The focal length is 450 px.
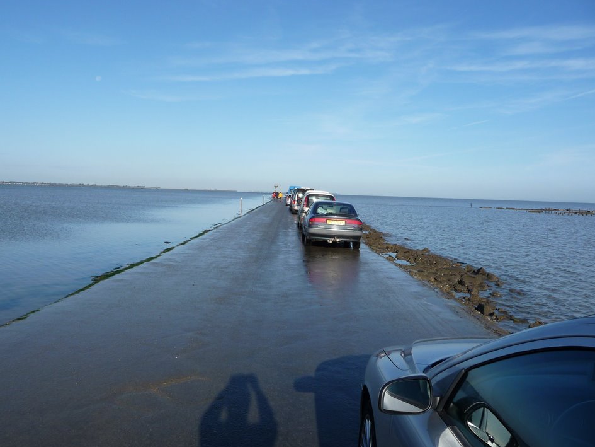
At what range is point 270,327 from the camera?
6663 mm

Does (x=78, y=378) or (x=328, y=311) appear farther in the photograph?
(x=328, y=311)

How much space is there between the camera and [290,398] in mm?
4368

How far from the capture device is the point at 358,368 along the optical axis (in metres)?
5.19

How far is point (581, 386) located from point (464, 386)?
22.5 inches

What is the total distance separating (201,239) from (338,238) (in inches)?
228

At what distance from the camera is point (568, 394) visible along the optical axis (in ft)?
5.70

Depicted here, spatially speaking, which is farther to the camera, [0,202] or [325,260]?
[0,202]

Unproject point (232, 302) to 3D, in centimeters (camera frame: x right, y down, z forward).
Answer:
(-117, 141, 809)

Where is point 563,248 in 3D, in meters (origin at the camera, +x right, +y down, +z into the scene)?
(15.70, 1.49, 26.89)

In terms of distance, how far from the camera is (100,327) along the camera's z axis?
6414mm

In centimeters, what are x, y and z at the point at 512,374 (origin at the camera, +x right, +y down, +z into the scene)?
(92, 64, 196)

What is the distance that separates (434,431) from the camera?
213cm

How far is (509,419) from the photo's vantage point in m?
1.86

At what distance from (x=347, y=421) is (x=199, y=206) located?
6796 centimetres

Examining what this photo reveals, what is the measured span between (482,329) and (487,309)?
2.55m

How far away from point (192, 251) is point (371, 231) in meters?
18.1

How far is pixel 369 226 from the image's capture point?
120ft

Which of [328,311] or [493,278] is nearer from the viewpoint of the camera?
[328,311]

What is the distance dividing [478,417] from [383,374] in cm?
98

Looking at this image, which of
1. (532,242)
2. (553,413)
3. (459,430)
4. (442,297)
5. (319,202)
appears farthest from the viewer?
(532,242)

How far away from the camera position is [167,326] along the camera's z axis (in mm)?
6519

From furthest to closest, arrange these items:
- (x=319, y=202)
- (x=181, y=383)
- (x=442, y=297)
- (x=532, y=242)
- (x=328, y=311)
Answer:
(x=532, y=242) > (x=319, y=202) > (x=442, y=297) > (x=328, y=311) > (x=181, y=383)
